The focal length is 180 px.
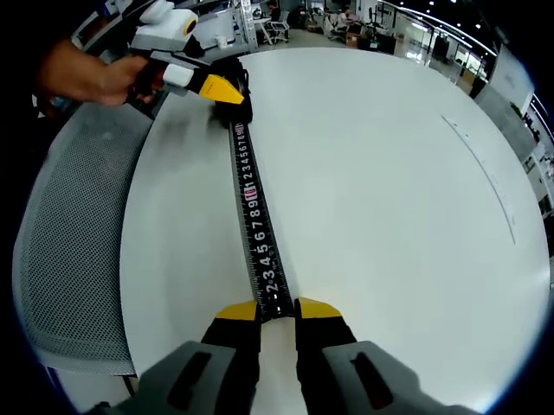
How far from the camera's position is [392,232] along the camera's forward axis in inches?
5.63

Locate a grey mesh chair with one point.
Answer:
[79, 243]

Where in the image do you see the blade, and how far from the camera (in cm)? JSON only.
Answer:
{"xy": [257, 226], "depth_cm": 13.4}

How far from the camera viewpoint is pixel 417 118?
0.22 metres

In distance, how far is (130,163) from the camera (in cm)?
22.9

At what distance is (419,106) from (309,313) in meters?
0.40

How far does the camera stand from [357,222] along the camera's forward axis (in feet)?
0.49

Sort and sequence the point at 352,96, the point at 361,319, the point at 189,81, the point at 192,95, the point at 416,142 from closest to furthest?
the point at 361,319 → the point at 189,81 → the point at 416,142 → the point at 352,96 → the point at 192,95

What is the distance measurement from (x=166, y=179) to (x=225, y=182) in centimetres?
8.6

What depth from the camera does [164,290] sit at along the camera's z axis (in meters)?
0.14

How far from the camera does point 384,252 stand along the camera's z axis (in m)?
0.14

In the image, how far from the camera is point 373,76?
28.7cm

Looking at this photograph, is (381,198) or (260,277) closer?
(260,277)

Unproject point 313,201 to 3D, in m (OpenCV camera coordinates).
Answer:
(0.030, -0.011, 0.162)

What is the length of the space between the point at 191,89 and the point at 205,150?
3.18 inches

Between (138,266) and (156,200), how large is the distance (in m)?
0.08

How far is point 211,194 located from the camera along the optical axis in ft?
0.57

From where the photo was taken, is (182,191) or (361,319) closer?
(361,319)

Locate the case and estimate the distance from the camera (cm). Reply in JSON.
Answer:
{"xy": [245, 112], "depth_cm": 20.1}

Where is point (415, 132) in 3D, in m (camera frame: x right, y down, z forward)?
(0.203, -0.123, 0.199)
